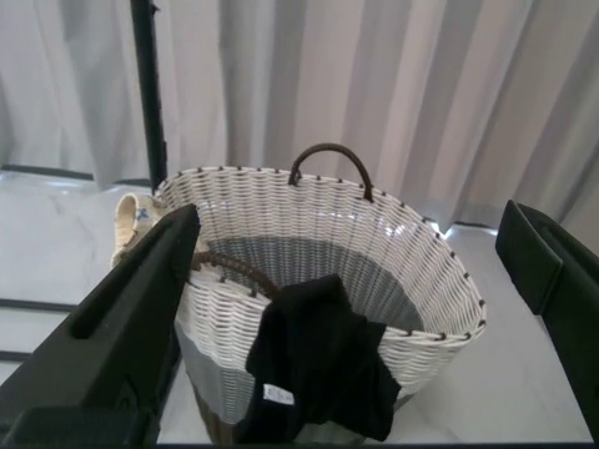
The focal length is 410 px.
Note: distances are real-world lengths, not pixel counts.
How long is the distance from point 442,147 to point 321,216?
0.751 meters

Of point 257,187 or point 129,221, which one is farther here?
point 257,187

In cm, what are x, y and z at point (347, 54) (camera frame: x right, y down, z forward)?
(14.1, -49.8, 117.5)

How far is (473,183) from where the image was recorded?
4.600 feet

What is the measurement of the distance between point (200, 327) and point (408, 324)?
1.177ft

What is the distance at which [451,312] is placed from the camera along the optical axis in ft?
1.900

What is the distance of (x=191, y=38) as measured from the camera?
1242 millimetres

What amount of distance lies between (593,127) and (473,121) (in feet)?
1.273

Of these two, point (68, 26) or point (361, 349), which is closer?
point (361, 349)

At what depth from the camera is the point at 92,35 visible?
124.3 cm

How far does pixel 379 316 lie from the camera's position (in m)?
0.767

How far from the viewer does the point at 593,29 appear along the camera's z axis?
107.9cm

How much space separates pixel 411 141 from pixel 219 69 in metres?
0.637

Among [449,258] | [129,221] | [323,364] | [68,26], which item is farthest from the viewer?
[68,26]

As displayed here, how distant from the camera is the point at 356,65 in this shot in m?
1.192

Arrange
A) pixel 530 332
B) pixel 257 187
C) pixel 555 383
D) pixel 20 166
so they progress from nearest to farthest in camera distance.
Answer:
pixel 257 187 < pixel 555 383 < pixel 530 332 < pixel 20 166

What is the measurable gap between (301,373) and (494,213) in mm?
1285

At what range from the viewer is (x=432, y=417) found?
34.55 inches

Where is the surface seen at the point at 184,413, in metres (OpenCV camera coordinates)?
(-0.231, 0.380, 0.817)

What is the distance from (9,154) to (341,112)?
3.854 feet

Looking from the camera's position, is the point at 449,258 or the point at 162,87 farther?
the point at 162,87

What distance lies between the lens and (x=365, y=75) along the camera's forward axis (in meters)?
1.209

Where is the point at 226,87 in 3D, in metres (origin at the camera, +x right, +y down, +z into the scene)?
(-0.224, -0.419, 1.251)
